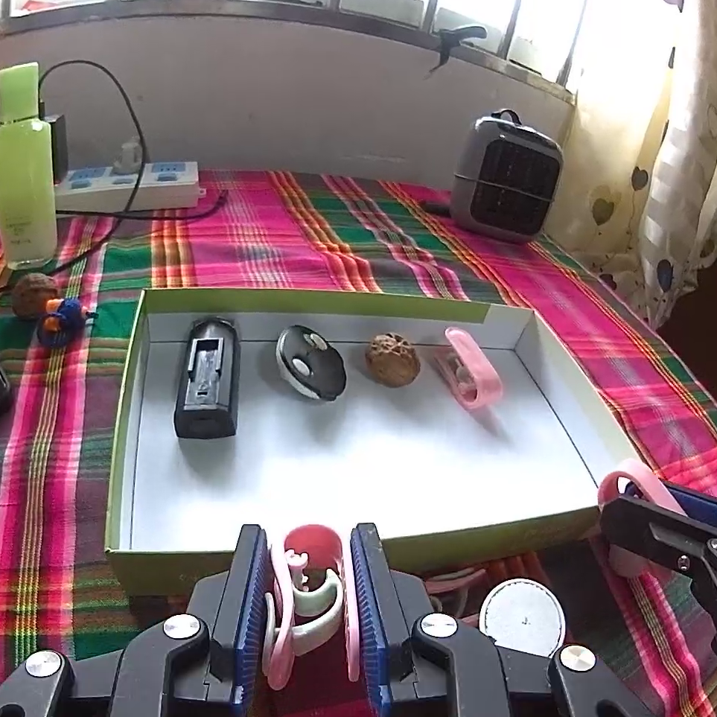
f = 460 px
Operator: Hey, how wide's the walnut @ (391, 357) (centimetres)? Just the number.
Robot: 2.8
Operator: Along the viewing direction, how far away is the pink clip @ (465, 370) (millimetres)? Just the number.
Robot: 239
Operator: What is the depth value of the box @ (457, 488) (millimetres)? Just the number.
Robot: 206
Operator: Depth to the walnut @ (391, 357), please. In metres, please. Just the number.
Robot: 0.229
